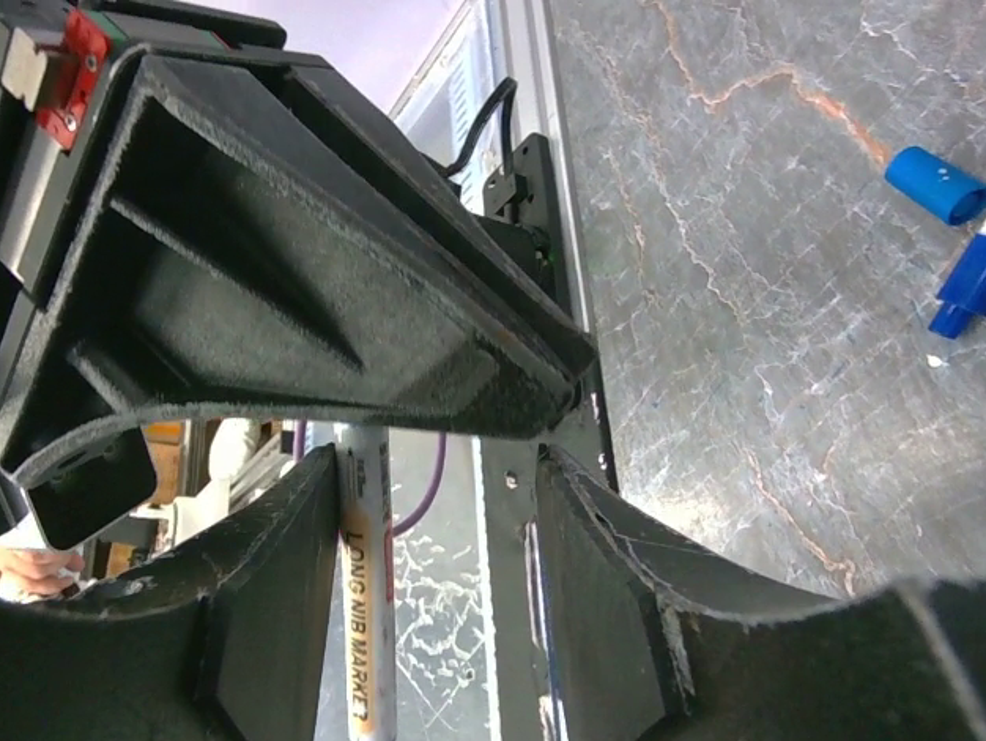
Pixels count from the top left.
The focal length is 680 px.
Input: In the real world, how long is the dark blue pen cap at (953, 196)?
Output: I'd guess 3.3 cm.
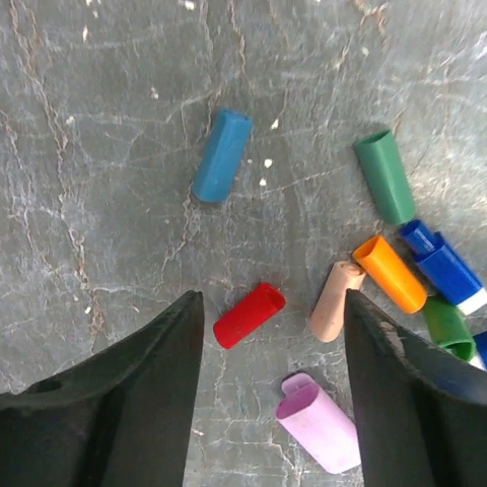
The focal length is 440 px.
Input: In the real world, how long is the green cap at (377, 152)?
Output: I'd guess 3.1 cm.
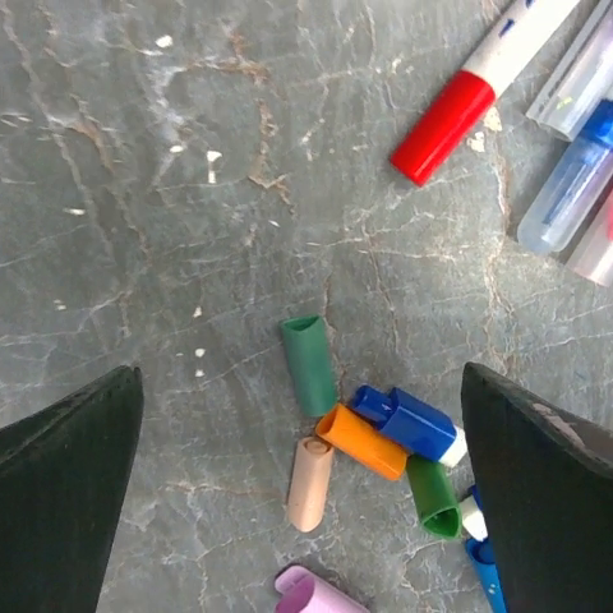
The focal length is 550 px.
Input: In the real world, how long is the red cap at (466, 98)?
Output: I'd guess 3.0 cm.
